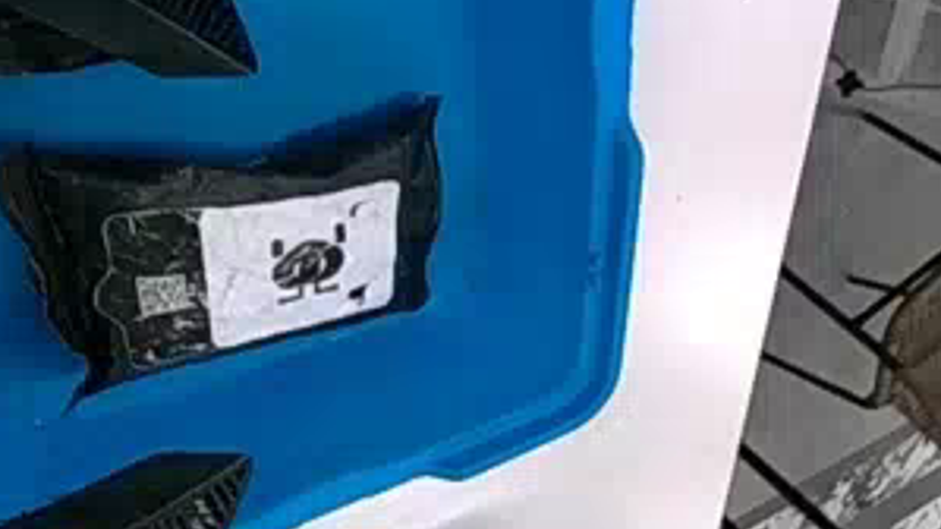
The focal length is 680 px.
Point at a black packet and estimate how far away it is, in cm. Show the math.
Pixel: (206, 259)
Edge pixels: (35, 276), (435, 223)
Size in the image = √((435 - 35)² + (276 - 223)²) = 403 px
Real size ≈ 12.9 cm
Distance from the camera = focal length × real size / size in the image = 680 × 12.9 / 403 = 21.8 cm
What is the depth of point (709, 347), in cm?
43.8
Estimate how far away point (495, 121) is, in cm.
26.1
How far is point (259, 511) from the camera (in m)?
0.229
